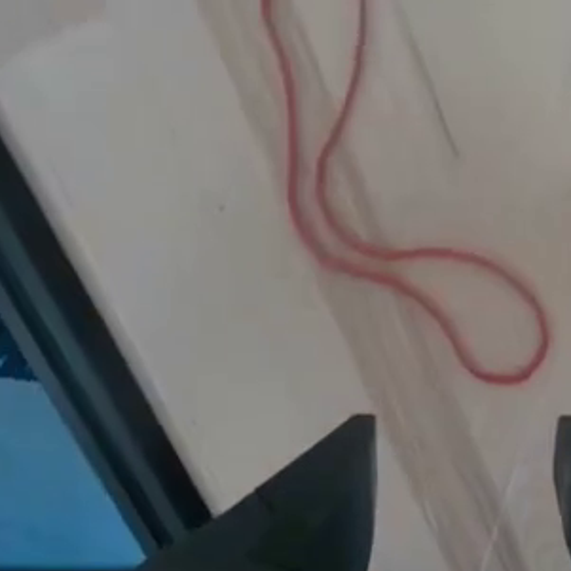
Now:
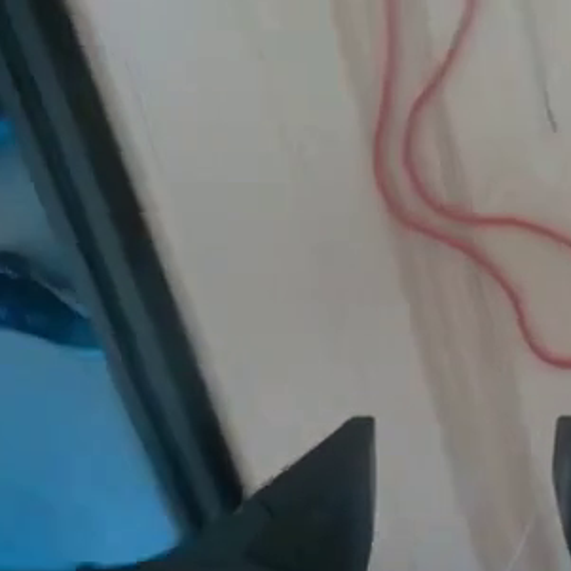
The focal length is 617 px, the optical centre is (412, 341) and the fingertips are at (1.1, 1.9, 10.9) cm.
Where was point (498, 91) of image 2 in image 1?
[400, 131]
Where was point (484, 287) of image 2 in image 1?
[414, 316]
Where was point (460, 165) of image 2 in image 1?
[373, 205]
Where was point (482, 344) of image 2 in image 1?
[421, 369]
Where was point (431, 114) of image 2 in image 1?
[339, 161]
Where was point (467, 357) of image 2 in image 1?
[408, 382]
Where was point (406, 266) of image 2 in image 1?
[336, 302]
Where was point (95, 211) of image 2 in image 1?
[18, 260]
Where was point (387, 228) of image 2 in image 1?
[312, 270]
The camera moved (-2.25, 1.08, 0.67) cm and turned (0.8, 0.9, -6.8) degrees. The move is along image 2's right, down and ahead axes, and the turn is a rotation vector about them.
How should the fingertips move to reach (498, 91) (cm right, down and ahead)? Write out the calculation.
In image 1: (400, 131)
Lens distortion: small
With the camera's turn undone = (400, 131) rotated by (-0.8, -0.9, 6.8) degrees = (415, 140)
Parallax in x = 415 - 498 = -83 px
Pixels from centre = 415 - 412 = 3 px
Depth = (focal length × move right - pixels from centre × move ahead) / parallax = (617 × (-2.25) - 3 × 0.67) / (-83) = (-1388.25 - 2.01) / (-83) = -1390.26 / (-83) = 16.8 cm
Right of the camera = (x - centre x) × depth / focal length = (498 - 412) × 16.8 / 617 = 2.3 cm
Down from the camera = (y - centre y) × depth / focal length = (91 - 341) × 16.8 / 617 = -6.8 cm
From the fingertips = (right, down, depth) - fingertips = (2.3, -6.8, 16.8) - (1.1, 1.9, 10.9) = (1.2, -8.7, 5.9) cm
Would closing now pinch that exact spot? no
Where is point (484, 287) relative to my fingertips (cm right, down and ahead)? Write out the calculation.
In image 1: (414, 316)
Lens distortion: small
With the camera's turn undone = (414, 316) rotated by (-0.8, -0.9, 6.8) degrees = (407, 324)
Parallax in x = 407 - 484 = -77 px
Pixels from centre = 407 - 412 = -5 px
Depth = (focal length × move right - pixels from centre × move ahead) / parallax = (617 × (-2.25) - (-5) × 0.67) / (-77) = (-1388.25 - (-3.35)) / (-77) = -1384.9 / (-77) = 18.0 cm
Right of the camera = (x - centre x) × depth / focal length = (484 - 412) × 18.0 / 617 = 2.1 cm
Down from the camera = (y - centre y) × depth / focal length = (287 - 341) × 18.0 / 617 = -1.6 cm
From the fingertips = (right, down, depth) - fingertips = (2.1, -1.6, 18.0) - (1.1, 1.9, 10.9) = (1.0, -3.5, 7.1) cm
Would closing now pinch that exact spot? no
